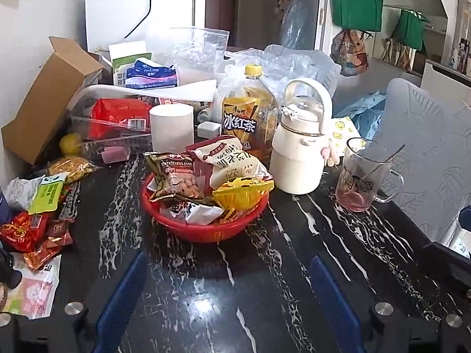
the white kettle seen at 301,136 or the red basket seen at 197,234 in front	red basket
the white kettle seen at 301,136 - width (mm)	88
